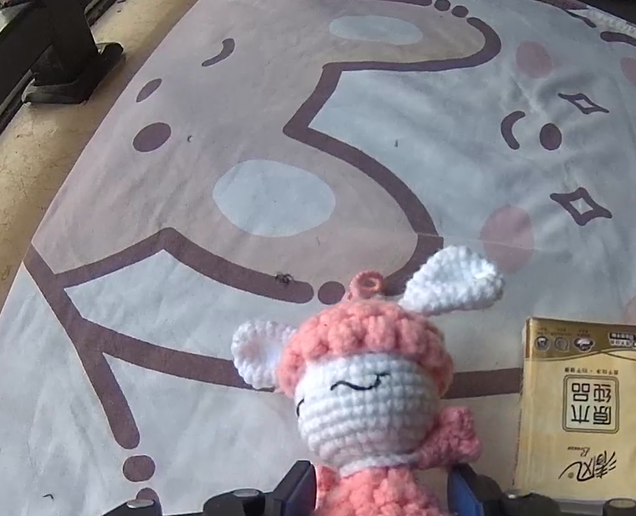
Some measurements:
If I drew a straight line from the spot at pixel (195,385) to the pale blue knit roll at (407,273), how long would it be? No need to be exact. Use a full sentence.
I don't see any pale blue knit roll in this image.

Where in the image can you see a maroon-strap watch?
I can't spot any maroon-strap watch.

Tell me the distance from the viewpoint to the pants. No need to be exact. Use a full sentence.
I don't see any pants in this image.

